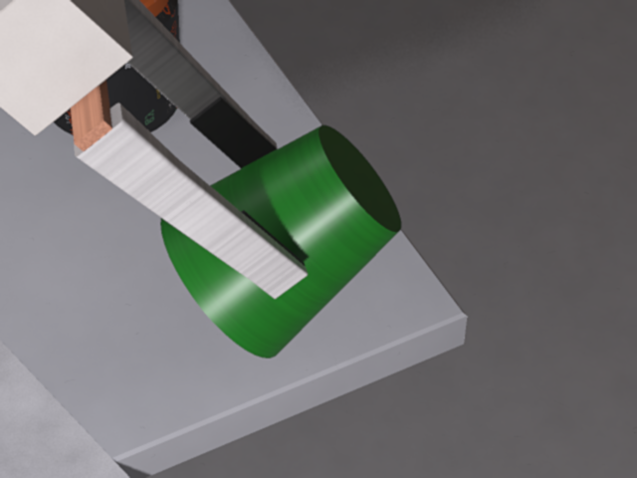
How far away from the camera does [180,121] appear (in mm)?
1235

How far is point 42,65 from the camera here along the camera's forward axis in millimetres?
745

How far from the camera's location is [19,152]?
47.82 inches

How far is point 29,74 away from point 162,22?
427 mm

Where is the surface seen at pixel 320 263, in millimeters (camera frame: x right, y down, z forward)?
(1, 10, 833)

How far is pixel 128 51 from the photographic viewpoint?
75.0 centimetres

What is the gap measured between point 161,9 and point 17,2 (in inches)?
17.37

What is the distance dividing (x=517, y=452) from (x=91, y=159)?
4.945 feet

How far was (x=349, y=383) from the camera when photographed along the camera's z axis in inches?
44.39

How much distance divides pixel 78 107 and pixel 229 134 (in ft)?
0.429

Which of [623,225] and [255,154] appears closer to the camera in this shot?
[255,154]

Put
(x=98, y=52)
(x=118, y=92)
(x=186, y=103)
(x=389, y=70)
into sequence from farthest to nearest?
(x=389, y=70), (x=118, y=92), (x=186, y=103), (x=98, y=52)

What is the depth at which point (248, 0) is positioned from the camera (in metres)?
2.687

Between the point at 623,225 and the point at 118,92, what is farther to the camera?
the point at 623,225

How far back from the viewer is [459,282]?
93.01 inches

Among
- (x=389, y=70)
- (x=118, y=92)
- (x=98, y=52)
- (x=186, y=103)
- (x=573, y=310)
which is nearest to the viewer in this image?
(x=98, y=52)

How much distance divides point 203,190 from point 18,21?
0.323 feet

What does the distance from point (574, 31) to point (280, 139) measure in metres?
1.495

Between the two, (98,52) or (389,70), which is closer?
(98,52)

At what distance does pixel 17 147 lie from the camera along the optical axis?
1.217 metres

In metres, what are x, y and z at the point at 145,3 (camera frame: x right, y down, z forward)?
(-0.100, -0.137, 1.151)

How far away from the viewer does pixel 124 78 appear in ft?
3.858

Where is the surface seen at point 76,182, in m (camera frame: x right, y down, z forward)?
(-0.147, -0.034, 1.199)
